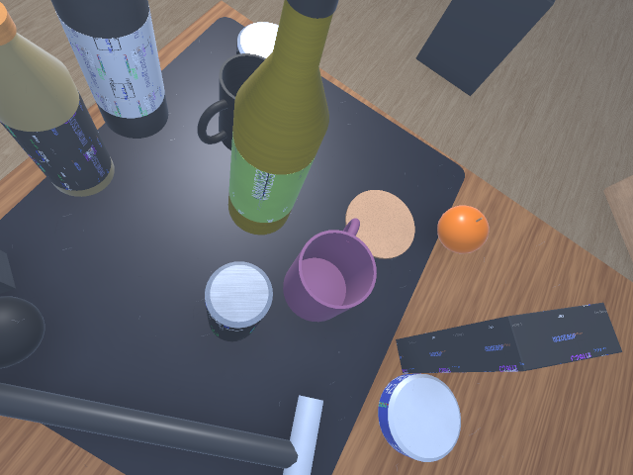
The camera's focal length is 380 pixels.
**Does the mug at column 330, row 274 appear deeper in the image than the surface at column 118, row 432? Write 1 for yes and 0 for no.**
1

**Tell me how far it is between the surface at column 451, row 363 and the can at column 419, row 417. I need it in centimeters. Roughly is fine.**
~9 centimeters.

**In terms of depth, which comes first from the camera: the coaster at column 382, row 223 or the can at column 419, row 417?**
The can.

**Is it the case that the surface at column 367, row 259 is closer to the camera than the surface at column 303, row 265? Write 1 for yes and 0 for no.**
1

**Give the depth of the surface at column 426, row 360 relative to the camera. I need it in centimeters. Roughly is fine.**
~39 centimeters.

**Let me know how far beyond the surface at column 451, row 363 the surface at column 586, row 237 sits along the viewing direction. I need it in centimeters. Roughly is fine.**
~108 centimeters.

